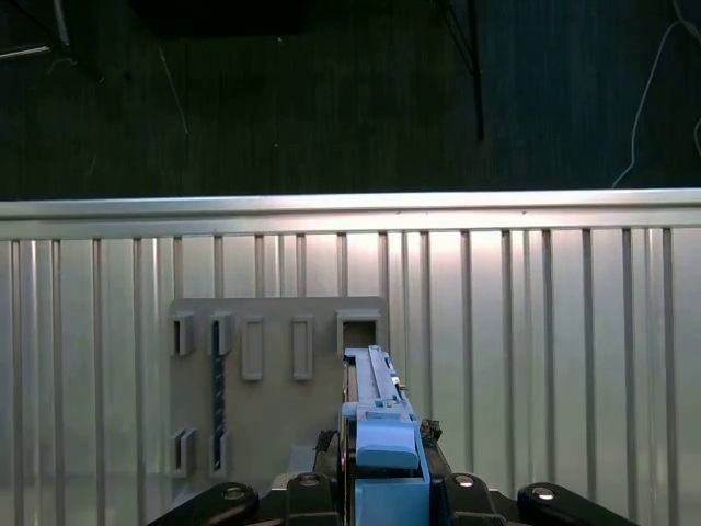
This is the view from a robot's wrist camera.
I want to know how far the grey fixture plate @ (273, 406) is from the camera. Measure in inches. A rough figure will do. 16
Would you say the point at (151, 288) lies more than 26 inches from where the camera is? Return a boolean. False
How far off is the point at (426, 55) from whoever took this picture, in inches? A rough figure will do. 49
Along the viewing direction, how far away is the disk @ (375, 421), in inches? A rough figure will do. 5
